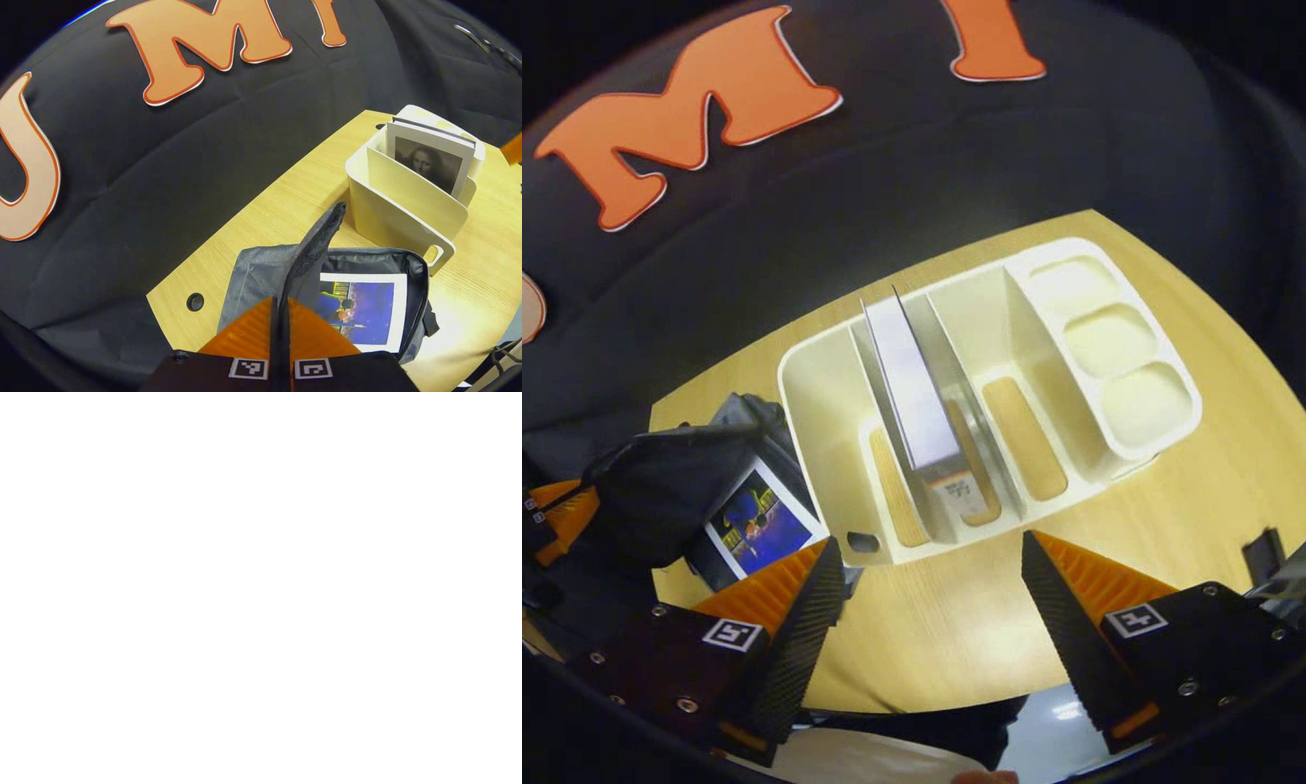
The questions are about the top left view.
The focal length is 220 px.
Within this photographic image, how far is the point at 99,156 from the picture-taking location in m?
0.282

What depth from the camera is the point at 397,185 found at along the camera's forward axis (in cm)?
34.3

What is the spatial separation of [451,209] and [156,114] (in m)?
0.550

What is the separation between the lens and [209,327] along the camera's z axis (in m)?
0.392

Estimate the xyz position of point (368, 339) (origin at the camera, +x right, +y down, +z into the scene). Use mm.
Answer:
(171, 260, 232)

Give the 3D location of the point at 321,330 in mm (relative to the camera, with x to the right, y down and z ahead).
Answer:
(31, 79, 86)

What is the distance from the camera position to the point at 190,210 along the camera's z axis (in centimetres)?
48.8

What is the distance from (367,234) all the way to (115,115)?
21.93 inches

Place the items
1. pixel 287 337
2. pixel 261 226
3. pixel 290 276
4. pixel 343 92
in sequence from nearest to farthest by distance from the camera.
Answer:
pixel 287 337 → pixel 290 276 → pixel 261 226 → pixel 343 92

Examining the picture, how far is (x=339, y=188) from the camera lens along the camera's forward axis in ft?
1.840

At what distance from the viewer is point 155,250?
1.528 ft

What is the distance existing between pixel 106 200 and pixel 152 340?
0.517m

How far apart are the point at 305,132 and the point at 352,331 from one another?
61.7cm

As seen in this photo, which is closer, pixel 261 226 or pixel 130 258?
pixel 130 258

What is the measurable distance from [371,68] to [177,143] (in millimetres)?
873

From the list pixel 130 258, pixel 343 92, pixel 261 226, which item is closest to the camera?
pixel 130 258

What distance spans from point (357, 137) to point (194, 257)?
714 mm

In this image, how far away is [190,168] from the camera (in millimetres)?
432

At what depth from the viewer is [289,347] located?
7.3cm

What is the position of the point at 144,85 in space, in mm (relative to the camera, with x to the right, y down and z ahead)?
(-199, -217, 275)

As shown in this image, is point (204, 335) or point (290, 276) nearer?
point (290, 276)

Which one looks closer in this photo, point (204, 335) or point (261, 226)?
point (204, 335)

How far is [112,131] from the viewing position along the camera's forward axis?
279 mm
